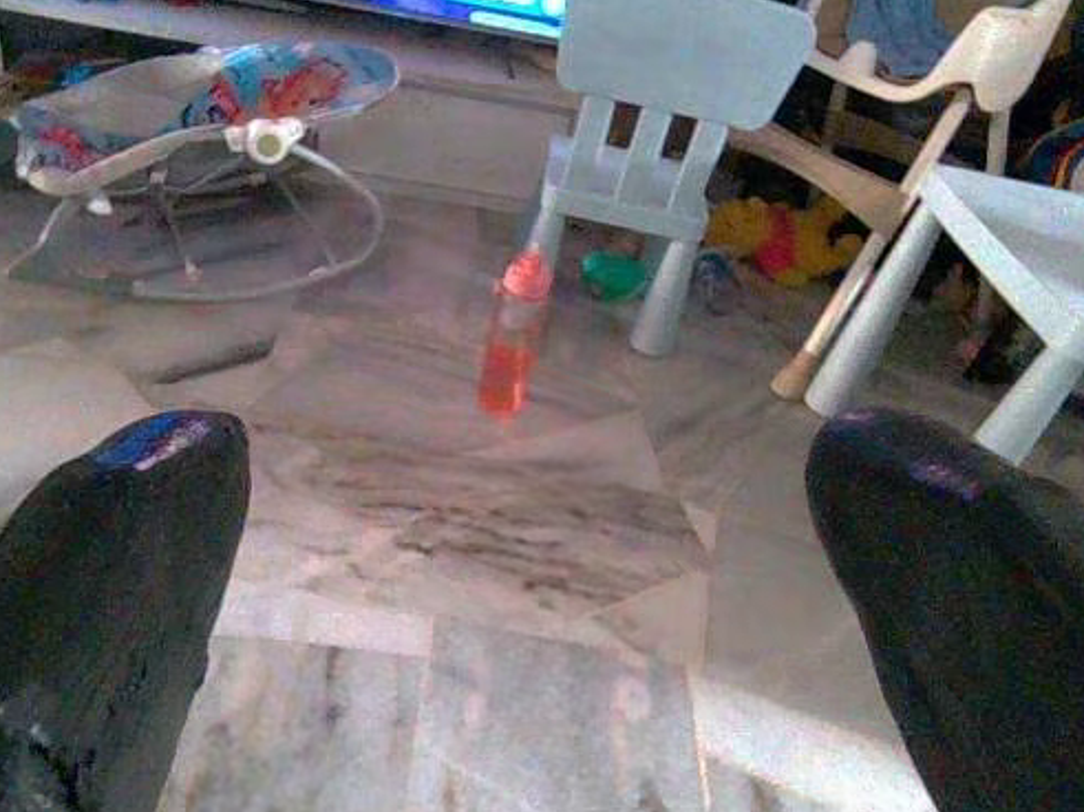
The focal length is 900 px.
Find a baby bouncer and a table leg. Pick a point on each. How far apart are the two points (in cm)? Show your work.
Baby bouncer: pixel (186, 137), depth ~ 142.2 cm
Table leg: pixel (862, 340), depth ~ 152.2 cm
Gap across the image ~ 116.3 cm
Depth gap = 152.2 - 142.2 = 10.0 cm
Straight-line distance = sqrt(gap across the image**2 + depth gap**2) = sqrt(116.3**2 + 10.0**2) = 116.7 cm
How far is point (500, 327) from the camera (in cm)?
136.4
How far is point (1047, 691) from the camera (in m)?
0.067
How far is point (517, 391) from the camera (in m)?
1.421
